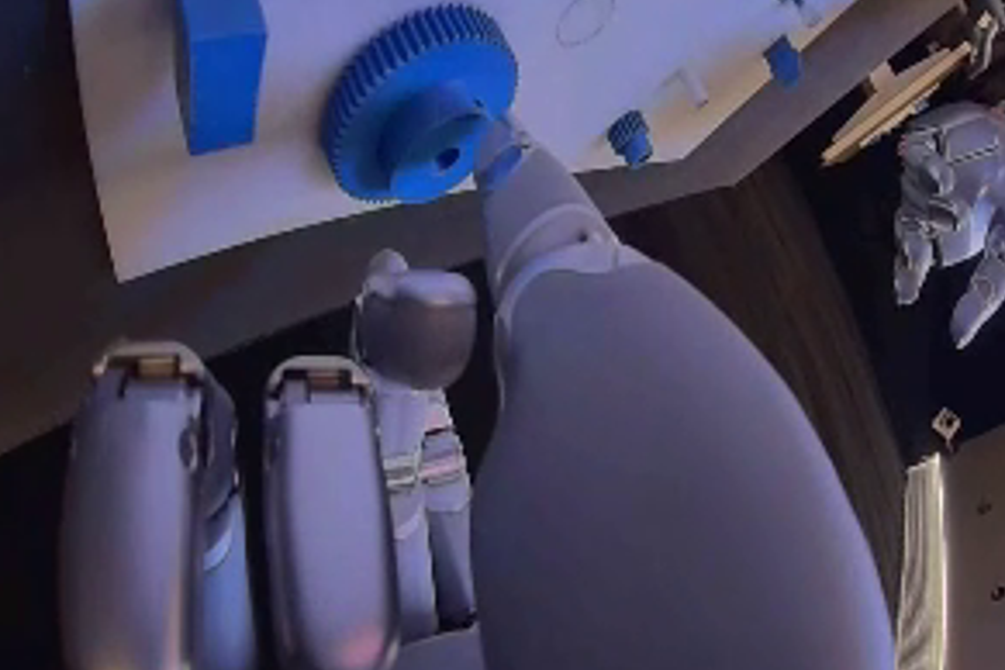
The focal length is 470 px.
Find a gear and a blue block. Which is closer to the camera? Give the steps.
Gear: at (419, 101), depth: about 11.2 cm
Blue block: at (219, 43), depth: about 5.4 cm
Depths: 5.4 < 11.2
Closer: blue block
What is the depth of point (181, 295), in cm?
15.0
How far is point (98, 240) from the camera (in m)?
0.102
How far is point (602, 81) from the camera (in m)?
0.183
